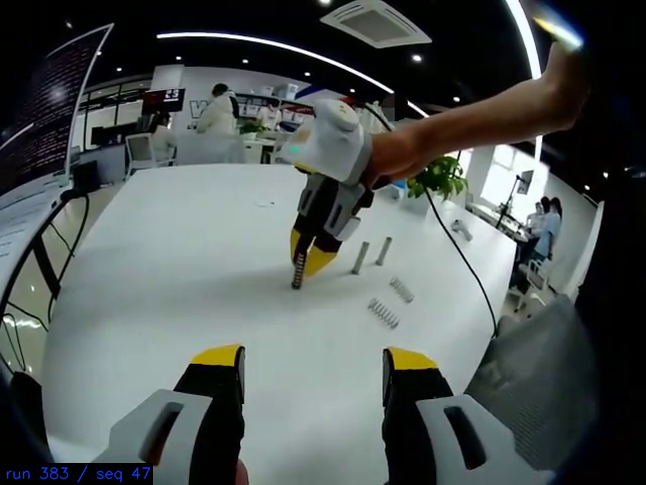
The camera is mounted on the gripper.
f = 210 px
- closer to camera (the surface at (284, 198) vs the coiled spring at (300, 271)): The coiled spring at (300, 271).
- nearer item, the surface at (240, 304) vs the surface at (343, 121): The surface at (343, 121).
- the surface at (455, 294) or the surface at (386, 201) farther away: The surface at (386, 201).
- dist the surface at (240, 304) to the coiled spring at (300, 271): 9.1 cm.
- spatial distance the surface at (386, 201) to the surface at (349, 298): 72.7 cm.
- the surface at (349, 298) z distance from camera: 30.8 cm.
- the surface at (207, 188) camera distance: 60.0 cm.
